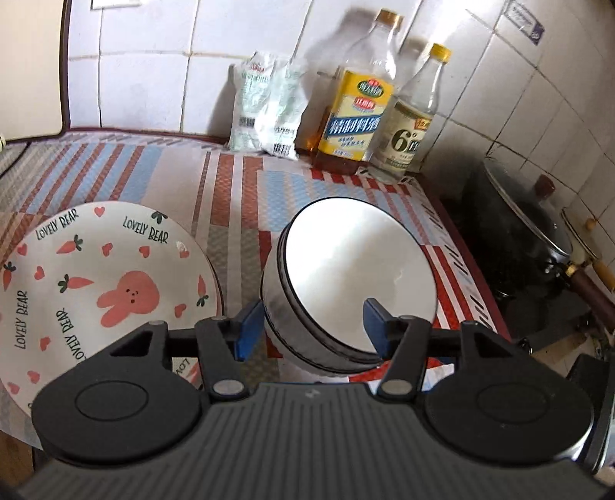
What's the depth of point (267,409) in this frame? 5.2 centimeters
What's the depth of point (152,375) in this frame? 5.8 centimeters
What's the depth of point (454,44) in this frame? 34.5 centimeters
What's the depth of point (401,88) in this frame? 38.5 centimeters
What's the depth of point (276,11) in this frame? 29.6 centimeters
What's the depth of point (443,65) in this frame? 33.6 centimeters
